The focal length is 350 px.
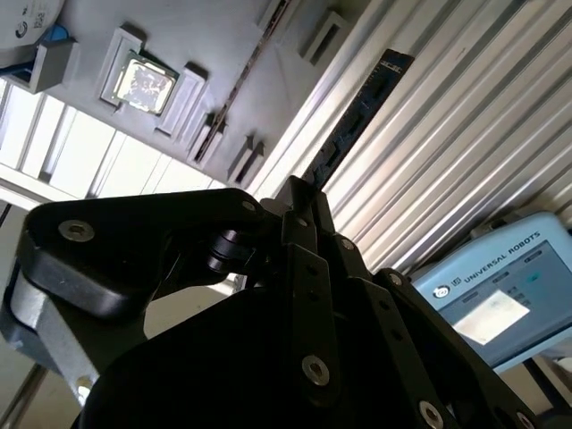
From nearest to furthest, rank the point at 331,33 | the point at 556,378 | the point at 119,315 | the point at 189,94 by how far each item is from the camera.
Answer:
the point at 119,315 → the point at 331,33 → the point at 189,94 → the point at 556,378

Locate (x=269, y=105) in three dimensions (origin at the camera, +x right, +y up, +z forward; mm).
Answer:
(-12, 84, 275)

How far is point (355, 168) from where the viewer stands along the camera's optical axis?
318 millimetres

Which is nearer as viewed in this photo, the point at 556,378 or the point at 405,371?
the point at 405,371

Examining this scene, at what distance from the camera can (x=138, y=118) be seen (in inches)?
10.70

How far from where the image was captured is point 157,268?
2.96 inches

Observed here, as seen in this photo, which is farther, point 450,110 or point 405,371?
point 450,110

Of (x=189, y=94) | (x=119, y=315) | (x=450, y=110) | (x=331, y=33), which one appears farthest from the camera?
(x=450, y=110)

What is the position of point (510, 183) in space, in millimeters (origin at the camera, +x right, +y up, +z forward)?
(219, 29, 340)

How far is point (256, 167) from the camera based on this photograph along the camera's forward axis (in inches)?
11.23

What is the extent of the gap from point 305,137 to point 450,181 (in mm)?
147

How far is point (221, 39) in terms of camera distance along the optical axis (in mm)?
248

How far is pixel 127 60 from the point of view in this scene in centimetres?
24.1

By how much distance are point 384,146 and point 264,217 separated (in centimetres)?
22.7

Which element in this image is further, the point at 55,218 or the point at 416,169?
the point at 416,169

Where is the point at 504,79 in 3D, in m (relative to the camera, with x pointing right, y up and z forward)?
(0.179, 0.110, 0.285)

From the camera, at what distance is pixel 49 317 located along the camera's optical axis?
0.07 m

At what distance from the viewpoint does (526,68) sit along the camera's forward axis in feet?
0.93

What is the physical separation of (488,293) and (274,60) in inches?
12.56

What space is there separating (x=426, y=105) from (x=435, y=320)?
236 mm

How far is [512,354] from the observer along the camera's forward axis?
1.439 ft

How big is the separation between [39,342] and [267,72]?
9.13 inches
